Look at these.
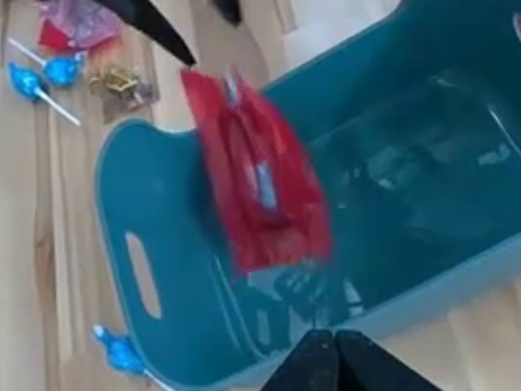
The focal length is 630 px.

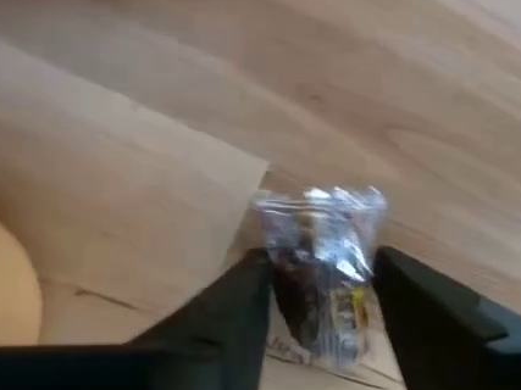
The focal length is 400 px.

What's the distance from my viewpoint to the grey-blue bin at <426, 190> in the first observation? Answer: 31.5 centimeters.
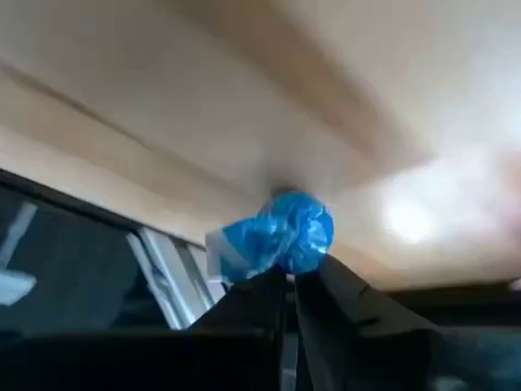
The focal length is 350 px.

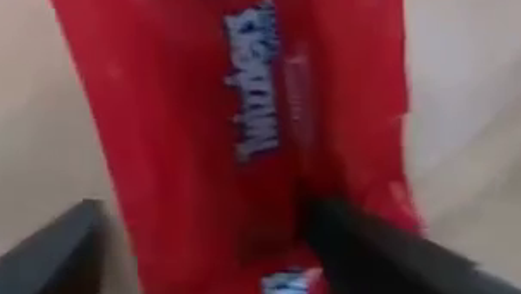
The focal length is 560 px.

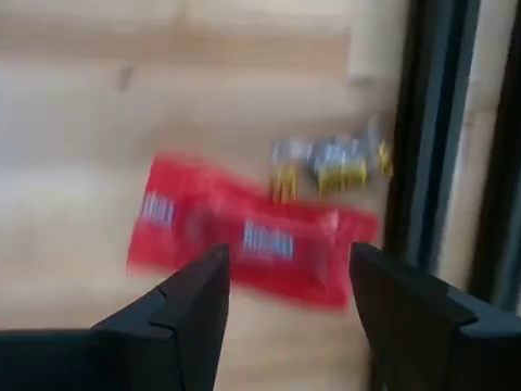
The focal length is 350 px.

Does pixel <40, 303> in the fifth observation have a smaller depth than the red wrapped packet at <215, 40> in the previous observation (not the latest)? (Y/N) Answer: N.
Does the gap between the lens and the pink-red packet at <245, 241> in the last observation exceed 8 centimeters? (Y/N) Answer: Y.
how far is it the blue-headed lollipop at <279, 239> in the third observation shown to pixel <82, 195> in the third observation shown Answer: 6.3 centimeters.
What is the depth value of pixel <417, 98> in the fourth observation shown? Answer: 10.1 centimeters.
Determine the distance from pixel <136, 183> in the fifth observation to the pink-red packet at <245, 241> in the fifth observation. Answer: 5.6 centimeters.
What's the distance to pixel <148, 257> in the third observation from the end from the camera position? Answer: 13.0 centimeters.
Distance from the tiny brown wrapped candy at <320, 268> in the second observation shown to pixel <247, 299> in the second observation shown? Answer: 2.7 centimeters.
